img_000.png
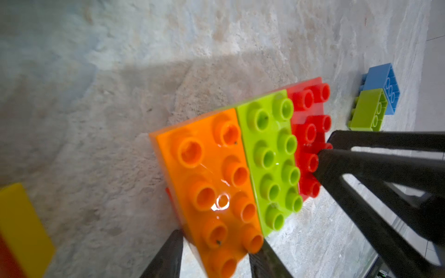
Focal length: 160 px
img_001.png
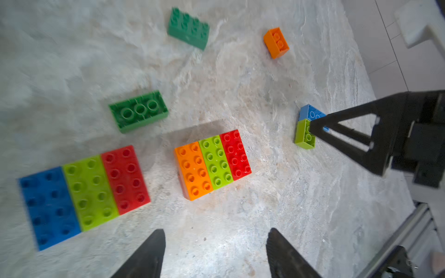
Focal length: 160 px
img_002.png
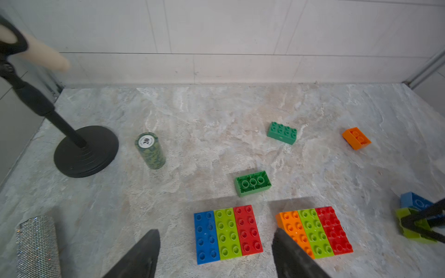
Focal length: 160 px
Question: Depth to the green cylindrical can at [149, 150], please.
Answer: 26.5cm

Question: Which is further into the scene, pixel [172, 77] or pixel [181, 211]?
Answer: pixel [172, 77]

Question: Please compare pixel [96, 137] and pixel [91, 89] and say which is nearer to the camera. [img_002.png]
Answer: pixel [96, 137]

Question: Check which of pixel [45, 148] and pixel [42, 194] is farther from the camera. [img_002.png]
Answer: pixel [45, 148]

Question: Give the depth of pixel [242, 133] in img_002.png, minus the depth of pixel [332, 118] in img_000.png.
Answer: 20.5cm

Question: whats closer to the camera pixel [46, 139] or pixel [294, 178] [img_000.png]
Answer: pixel [46, 139]

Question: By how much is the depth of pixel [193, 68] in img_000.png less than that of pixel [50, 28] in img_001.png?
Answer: 10.8cm

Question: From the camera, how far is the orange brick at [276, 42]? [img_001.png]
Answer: 31.5cm

